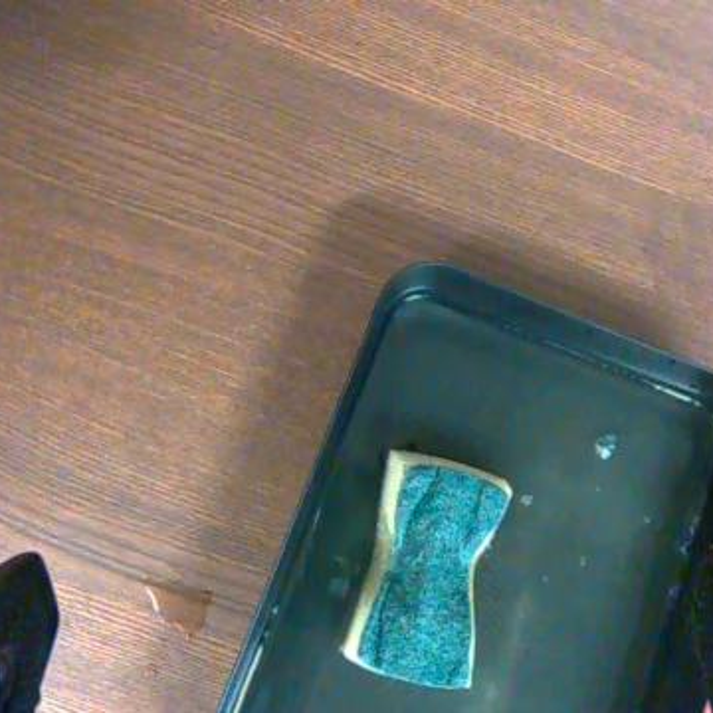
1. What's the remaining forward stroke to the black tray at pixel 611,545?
About 16.7 centimetres, forward only.
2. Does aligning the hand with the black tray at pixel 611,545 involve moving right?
Yes.
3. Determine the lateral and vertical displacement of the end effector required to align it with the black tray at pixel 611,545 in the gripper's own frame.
Move the gripper 11.3 centimetres right and 14.5 centimetres down.
